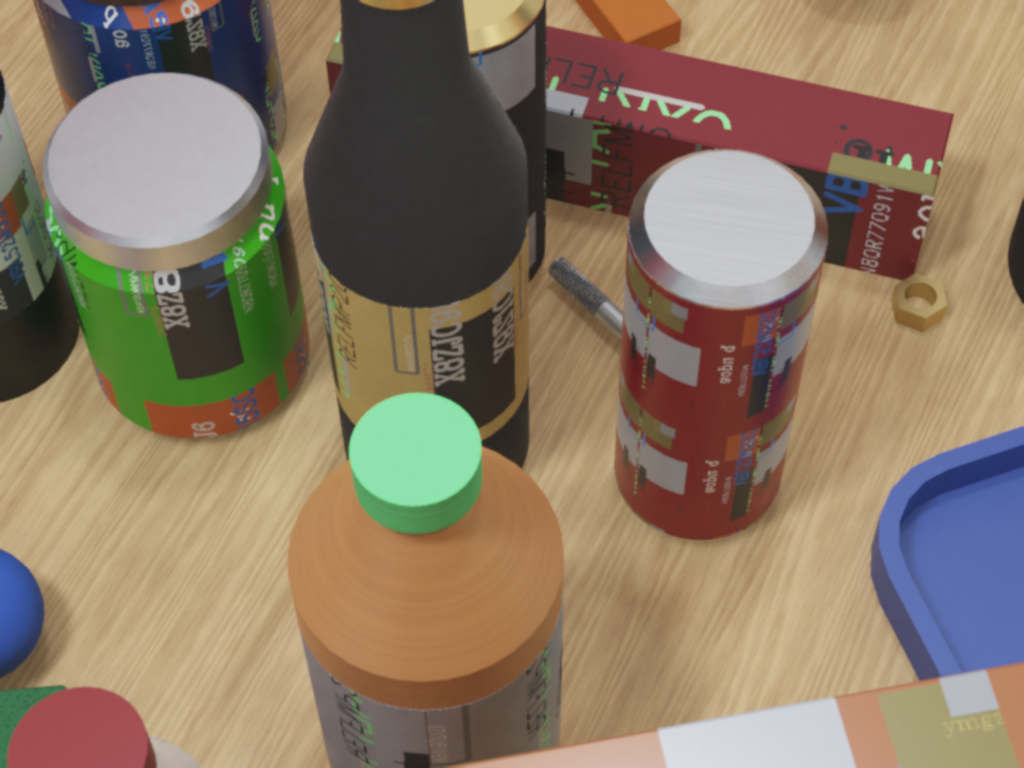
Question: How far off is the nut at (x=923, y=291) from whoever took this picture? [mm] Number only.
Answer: 687

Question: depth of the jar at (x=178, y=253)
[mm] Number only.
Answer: 580

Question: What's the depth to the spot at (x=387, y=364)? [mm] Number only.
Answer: 575

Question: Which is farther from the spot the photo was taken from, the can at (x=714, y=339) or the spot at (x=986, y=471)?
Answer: spot at (x=986, y=471)

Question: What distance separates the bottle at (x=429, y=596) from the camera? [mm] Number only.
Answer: 479

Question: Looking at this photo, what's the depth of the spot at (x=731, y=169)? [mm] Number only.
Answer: 550

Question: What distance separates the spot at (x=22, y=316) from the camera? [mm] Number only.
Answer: 644

